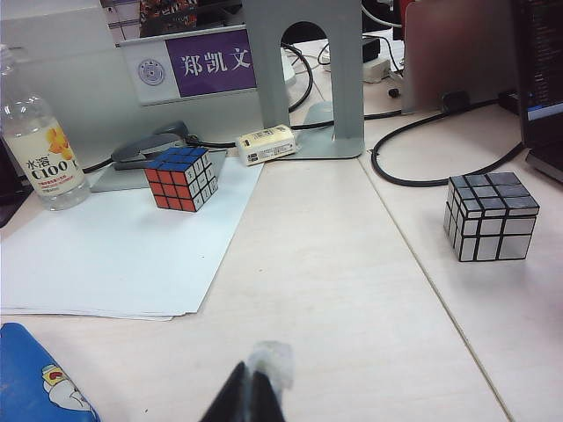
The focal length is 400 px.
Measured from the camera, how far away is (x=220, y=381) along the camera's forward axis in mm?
293

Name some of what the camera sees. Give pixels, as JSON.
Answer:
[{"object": "silver mirror cube", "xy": [487, 214]}]

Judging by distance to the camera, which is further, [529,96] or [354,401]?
[529,96]

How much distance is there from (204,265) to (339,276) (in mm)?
136

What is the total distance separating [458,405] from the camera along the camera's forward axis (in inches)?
10.14

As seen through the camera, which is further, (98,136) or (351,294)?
(98,136)

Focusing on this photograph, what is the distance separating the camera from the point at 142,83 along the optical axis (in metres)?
0.568

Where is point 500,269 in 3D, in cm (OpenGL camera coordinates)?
(18.5, -5.2, -34.9)

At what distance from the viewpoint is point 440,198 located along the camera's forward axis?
448 mm

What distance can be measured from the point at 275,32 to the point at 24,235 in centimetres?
40.8

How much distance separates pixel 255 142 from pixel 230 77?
4.11 inches

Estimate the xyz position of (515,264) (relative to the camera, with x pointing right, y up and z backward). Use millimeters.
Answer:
(201, -48, -352)

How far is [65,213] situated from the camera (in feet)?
1.716

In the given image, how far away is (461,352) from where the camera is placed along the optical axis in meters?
0.288

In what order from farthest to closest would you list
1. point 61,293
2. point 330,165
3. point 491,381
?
1. point 330,165
2. point 61,293
3. point 491,381

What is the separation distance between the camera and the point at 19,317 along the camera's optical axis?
0.373 meters

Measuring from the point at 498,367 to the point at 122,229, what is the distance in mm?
401

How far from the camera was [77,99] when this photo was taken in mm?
576
